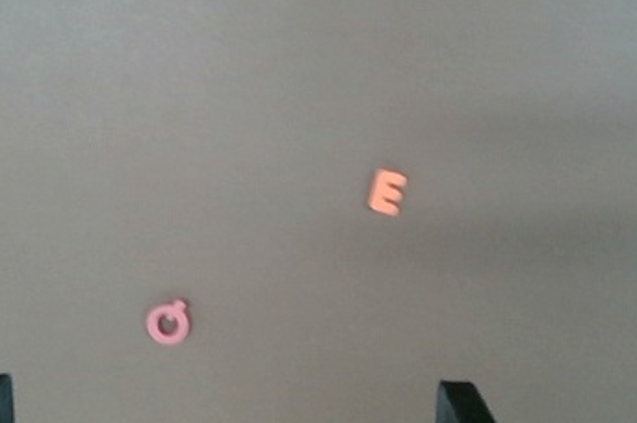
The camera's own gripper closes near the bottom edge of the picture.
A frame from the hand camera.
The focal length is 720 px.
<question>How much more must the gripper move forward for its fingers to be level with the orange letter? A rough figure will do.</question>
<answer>~378 mm.</answer>
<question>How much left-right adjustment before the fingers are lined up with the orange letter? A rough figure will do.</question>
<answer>Right 96 mm.</answer>
